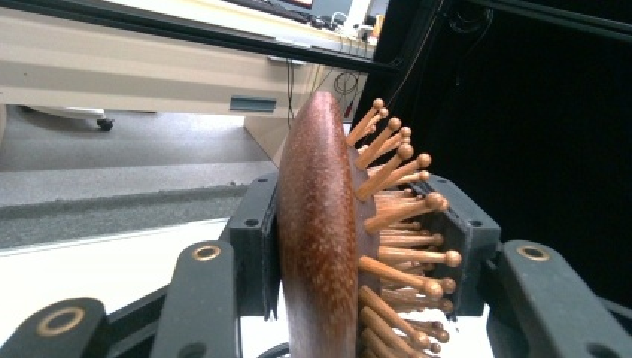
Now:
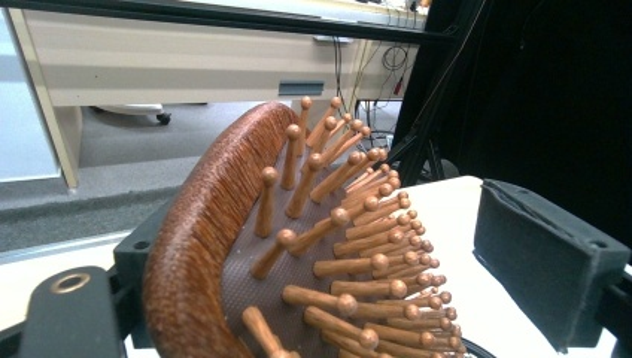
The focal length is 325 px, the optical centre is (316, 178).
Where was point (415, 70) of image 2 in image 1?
[364, 96]
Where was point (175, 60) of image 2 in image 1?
[120, 65]
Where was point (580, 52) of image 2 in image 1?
[504, 93]
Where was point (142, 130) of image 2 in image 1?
[78, 135]
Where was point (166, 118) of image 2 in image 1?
[108, 124]
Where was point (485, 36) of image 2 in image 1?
[426, 71]
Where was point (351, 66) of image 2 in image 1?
[303, 87]
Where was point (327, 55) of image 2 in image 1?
[279, 75]
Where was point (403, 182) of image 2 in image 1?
hidden
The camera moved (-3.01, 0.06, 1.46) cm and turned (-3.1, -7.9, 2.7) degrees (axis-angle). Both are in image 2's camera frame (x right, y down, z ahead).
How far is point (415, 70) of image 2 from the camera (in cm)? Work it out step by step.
In image 1: (364, 96)
Lens distortion: small
Corrected for the turn = (364, 96) rotated by (3.1, 7.9, -2.7) degrees = (408, 71)
Shift in x = 408 − 415 = -7 px, too small to triangulate
Depth ≈ 127.0 cm
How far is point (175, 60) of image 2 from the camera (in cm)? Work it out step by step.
In image 1: (120, 65)
Lens distortion: small
Corrected for the turn = (120, 65) rotated by (3.1, 7.9, -2.7) degrees = (169, 62)
Shift in x = 169 − 175 = -6 px, too small to triangulate
Depth ≈ 111.5 cm
